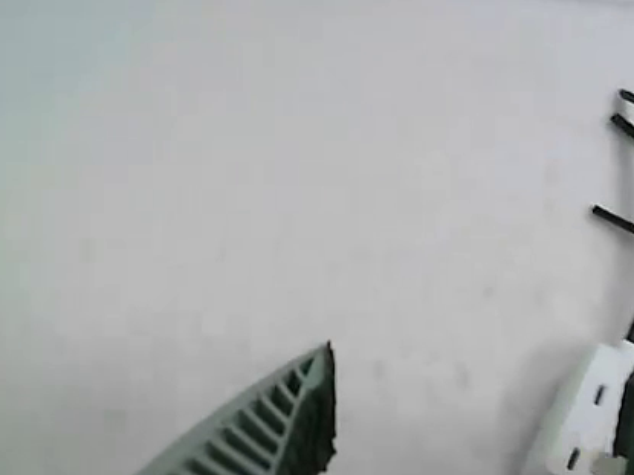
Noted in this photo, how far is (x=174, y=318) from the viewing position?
253mm

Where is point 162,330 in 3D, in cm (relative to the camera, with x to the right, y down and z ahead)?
(-5.5, 3.3, 25.1)

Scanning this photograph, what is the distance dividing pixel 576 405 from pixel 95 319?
16.9 cm

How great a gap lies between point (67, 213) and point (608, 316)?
0.210 meters

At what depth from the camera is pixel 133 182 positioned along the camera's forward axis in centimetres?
28.8

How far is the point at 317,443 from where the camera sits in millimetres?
112

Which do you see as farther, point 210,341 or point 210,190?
point 210,190

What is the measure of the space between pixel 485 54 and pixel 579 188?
0.266 feet

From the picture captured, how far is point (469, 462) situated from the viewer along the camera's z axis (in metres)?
0.216

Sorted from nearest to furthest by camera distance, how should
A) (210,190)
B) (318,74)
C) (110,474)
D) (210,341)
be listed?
(110,474) < (210,341) < (210,190) < (318,74)

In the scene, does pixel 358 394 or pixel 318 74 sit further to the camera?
pixel 318 74

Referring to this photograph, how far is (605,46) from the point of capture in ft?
0.991

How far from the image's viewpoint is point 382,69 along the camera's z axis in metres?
0.308

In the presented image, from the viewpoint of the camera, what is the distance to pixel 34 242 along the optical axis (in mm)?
277

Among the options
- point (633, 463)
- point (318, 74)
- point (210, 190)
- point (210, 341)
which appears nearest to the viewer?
point (633, 463)

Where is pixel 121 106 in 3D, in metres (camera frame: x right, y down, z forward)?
(-0.085, -0.058, 0.312)

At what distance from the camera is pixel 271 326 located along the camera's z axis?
24.8 cm

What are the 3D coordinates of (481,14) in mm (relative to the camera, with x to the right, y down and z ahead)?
(78, -105, 321)

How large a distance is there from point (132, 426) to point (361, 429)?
7.6cm

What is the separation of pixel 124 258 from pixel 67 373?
1.84 inches

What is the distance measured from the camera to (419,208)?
26.8 cm

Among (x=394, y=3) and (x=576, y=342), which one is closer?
(x=576, y=342)
